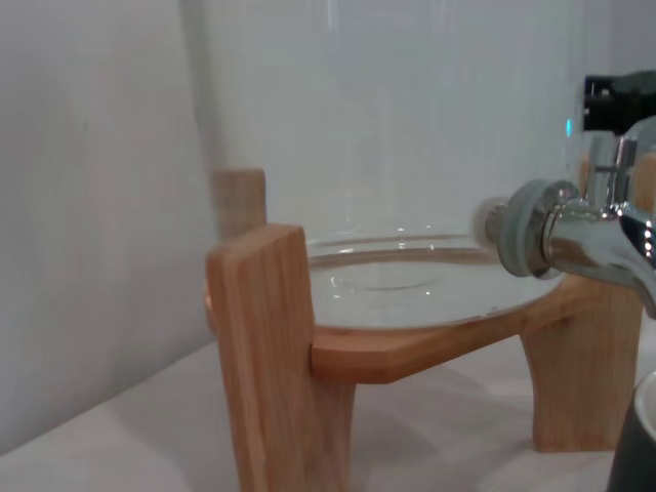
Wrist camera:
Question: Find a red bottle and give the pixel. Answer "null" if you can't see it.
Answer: null

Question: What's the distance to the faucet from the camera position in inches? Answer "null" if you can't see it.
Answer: 7.5 inches

